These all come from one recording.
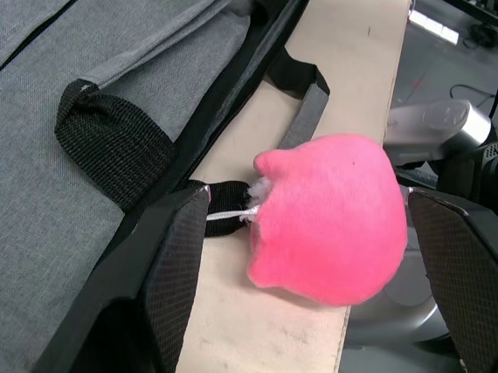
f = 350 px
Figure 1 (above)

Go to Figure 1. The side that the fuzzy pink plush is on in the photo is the right.
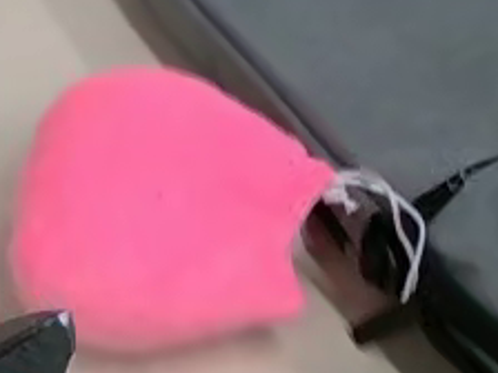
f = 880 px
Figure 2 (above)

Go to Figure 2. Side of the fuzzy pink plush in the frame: left.
